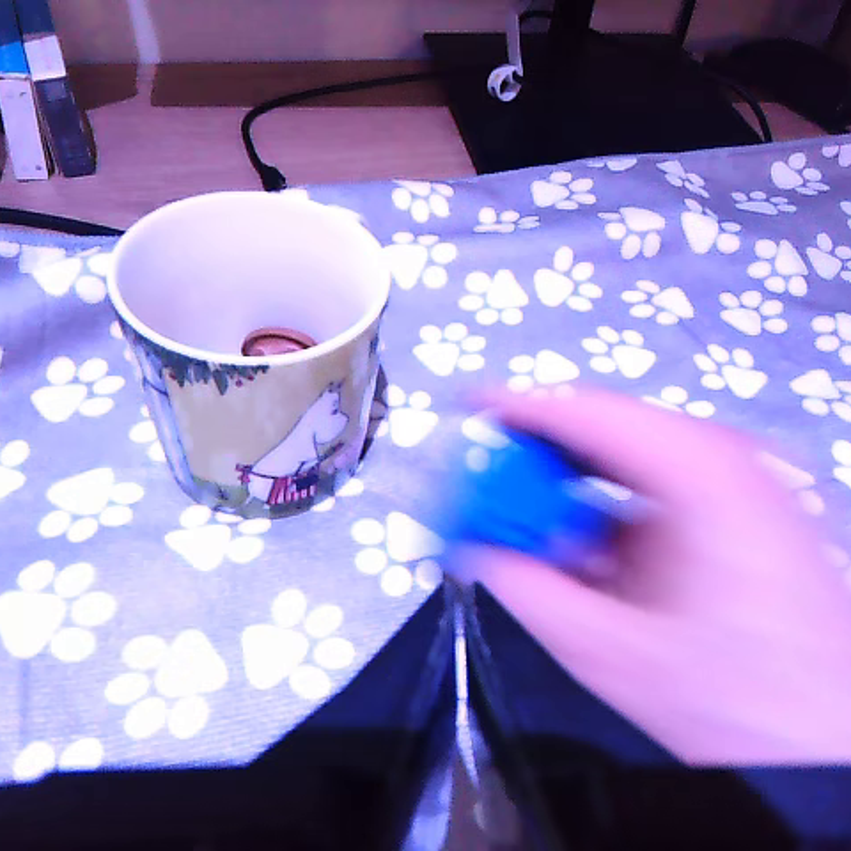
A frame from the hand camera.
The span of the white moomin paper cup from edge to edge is 7 centimetres.
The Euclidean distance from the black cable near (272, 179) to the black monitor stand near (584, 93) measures 21 centimetres.
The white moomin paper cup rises 8 centimetres from the work surface.
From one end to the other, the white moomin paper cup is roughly 11 centimetres.
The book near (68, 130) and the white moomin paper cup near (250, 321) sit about 18 centimetres from each other.
